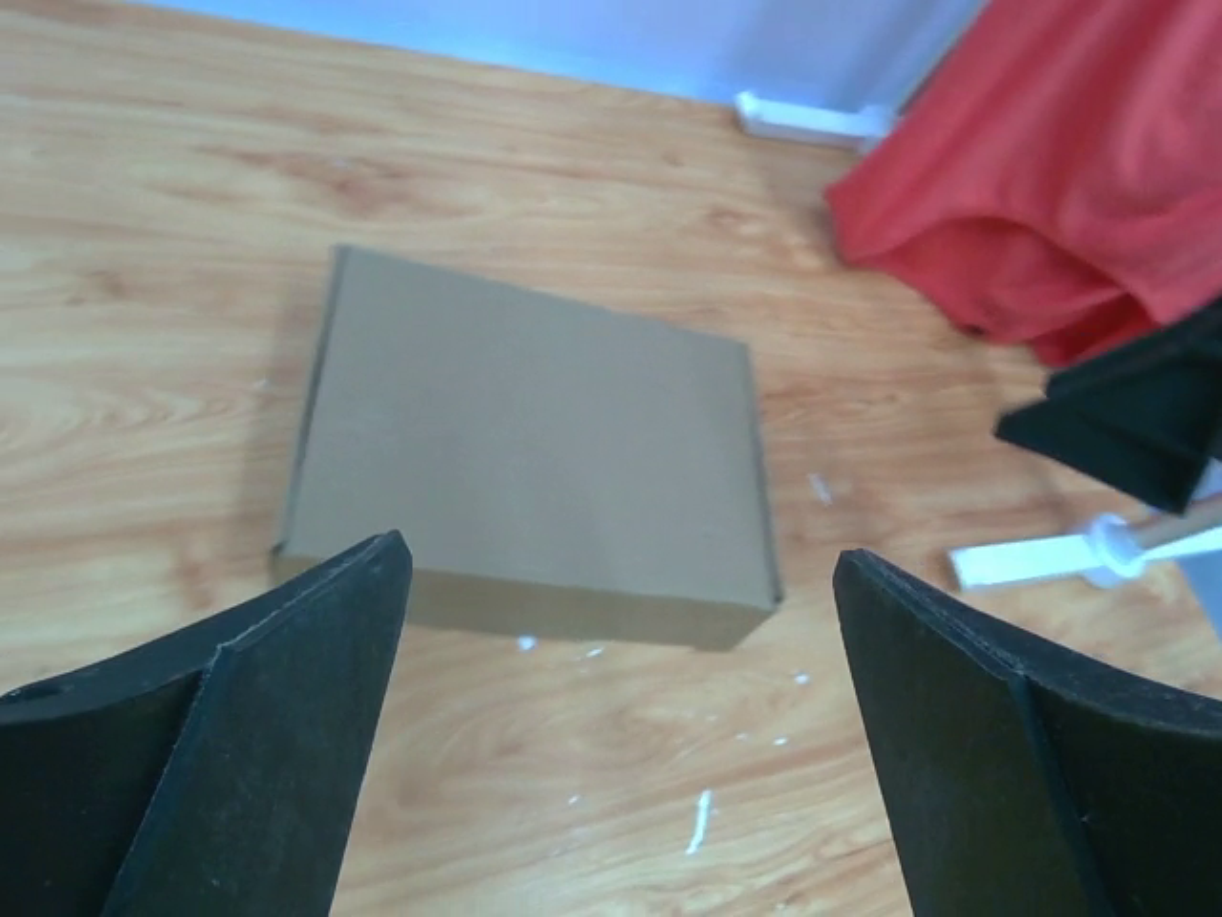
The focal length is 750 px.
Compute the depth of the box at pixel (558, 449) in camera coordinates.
40.2 centimetres

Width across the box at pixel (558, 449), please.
25.6 centimetres

